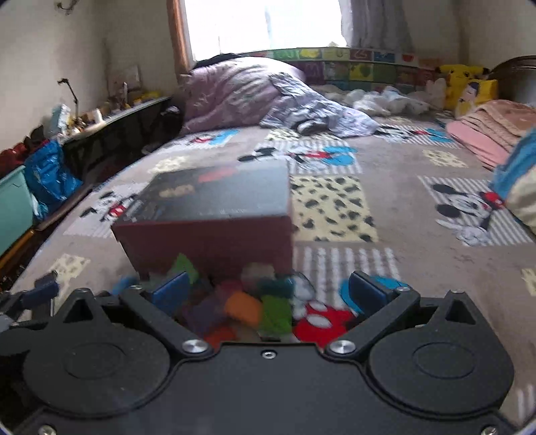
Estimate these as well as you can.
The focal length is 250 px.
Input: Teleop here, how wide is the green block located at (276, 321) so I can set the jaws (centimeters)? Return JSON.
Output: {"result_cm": 3.6}
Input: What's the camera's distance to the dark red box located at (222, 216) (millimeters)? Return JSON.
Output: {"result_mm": 320}
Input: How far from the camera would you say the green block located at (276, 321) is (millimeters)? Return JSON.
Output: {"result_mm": 288}
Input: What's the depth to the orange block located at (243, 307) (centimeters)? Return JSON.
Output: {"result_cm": 30.4}
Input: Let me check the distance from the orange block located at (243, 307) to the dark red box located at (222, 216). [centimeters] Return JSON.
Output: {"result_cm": 12.0}
